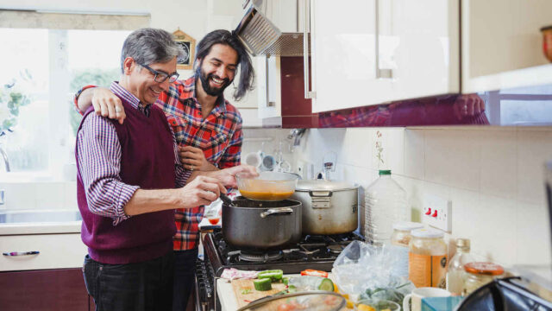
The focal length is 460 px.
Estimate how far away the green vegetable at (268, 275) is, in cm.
138.4
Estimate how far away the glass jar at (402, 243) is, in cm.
136.8
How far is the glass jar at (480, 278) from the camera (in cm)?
102.6
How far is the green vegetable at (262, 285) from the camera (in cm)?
129.6
